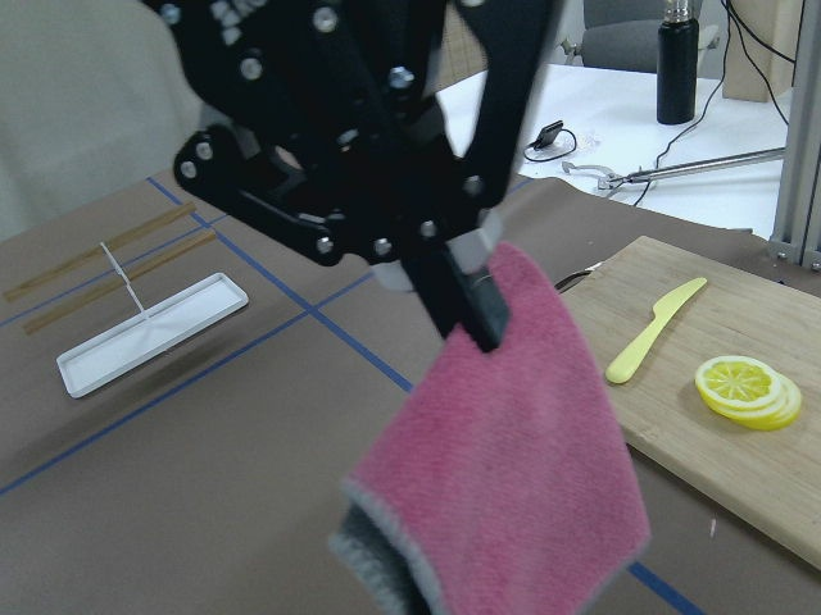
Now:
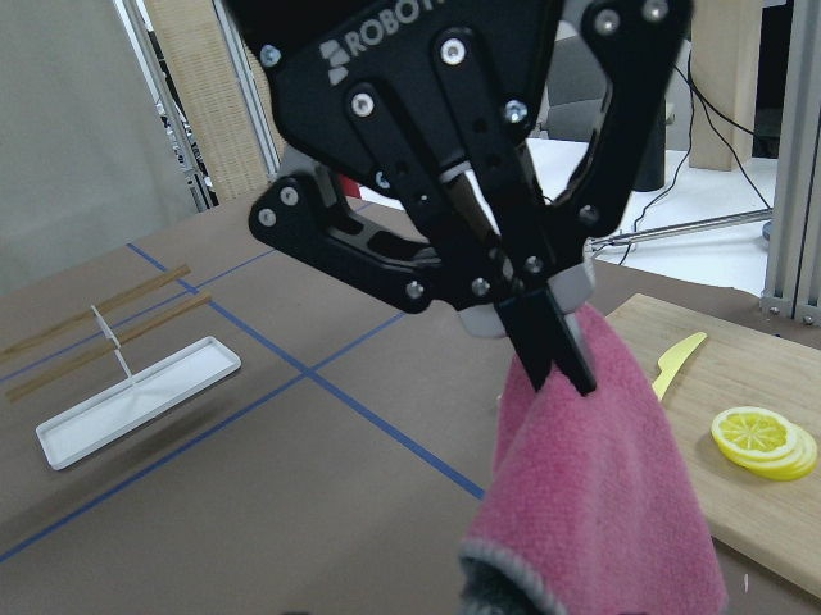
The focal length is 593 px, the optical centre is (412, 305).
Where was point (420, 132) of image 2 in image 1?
[317, 96]
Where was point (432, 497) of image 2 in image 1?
hidden
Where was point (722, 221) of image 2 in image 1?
[748, 157]
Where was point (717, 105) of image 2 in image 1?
[756, 30]
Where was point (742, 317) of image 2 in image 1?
[747, 262]
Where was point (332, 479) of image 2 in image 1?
[327, 414]
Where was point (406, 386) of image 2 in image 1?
[404, 325]
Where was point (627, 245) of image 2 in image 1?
[647, 182]
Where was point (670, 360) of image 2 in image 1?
[665, 306]
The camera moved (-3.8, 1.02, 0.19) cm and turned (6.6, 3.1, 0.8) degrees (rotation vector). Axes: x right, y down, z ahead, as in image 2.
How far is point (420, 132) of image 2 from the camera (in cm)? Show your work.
Match in image 1: (317, 96)
Lens distortion: small
With the camera's turn undone = (317, 96) rotated by (-6.6, -3.1, -0.8) degrees = (285, 170)
Parallax in x = 285 - 420 = -135 px
Pixels from centre = 285 - 412 = -127 px
Depth = (focal length * move right - pixels from centre * move ahead) / parallax = (593 * (-3.8) - (-127) * 0.19) / (-135) = (-2253.4 - (-24.13)) / (-135) = -2229.27 / (-135) = 16.5 cm
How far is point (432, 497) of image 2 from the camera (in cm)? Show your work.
Match in image 1: hidden, so can't triangulate
Estimated depth ~ 52.1 cm
